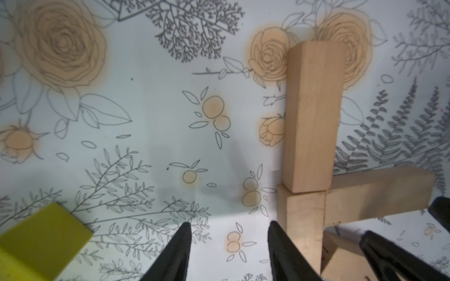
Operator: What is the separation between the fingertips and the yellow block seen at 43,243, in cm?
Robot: Approx. 9.1 cm
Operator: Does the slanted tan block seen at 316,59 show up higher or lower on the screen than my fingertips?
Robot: Higher
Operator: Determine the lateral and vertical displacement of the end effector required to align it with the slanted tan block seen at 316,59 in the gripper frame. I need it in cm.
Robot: Right by 4.3 cm, then up by 8.6 cm
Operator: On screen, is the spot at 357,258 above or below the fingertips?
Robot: Below
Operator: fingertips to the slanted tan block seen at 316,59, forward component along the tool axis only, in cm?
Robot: Approx. 2.3 cm
